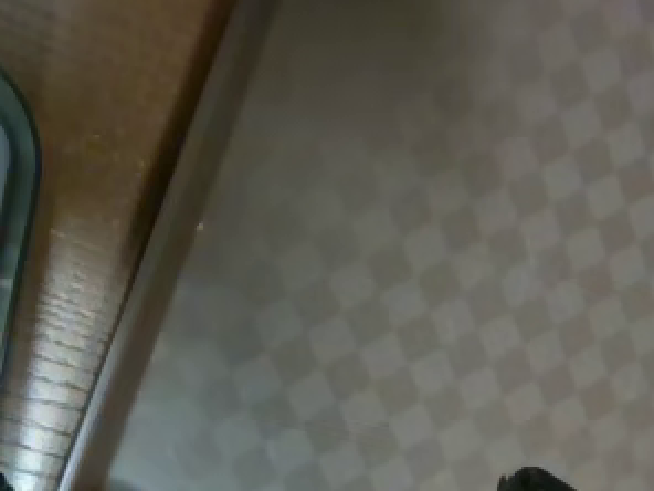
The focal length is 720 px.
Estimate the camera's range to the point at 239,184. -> 7.9 inches.
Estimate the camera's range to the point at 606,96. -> 9.3 inches.
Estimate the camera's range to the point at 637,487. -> 10.3 inches.
